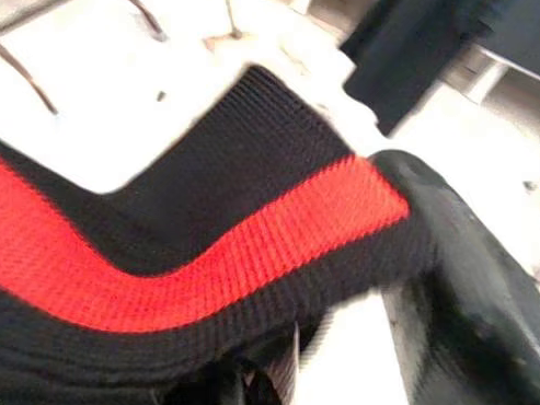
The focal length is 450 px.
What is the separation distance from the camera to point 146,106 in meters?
1.007

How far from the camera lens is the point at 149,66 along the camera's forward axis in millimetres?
1084

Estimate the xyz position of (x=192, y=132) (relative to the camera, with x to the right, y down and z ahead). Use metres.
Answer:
(-0.014, -0.012, 0.077)

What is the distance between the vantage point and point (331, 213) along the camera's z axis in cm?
6.0

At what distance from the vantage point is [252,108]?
0.071 m

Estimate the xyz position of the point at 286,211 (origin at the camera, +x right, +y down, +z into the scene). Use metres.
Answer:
(0.002, 0.001, 0.062)

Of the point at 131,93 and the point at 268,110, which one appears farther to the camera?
the point at 131,93

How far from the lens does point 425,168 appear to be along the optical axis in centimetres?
7.8

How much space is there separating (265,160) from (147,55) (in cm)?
114.7

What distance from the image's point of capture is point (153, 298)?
0.064m

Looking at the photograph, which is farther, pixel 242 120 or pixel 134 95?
pixel 134 95

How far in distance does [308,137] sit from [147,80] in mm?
1074

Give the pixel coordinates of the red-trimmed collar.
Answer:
[182,244]

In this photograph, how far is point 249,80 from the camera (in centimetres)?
7.3

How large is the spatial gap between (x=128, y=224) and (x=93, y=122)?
946 millimetres

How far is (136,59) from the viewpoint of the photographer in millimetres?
1084

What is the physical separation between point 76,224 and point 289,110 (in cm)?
4.0

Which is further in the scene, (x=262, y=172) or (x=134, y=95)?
(x=134, y=95)
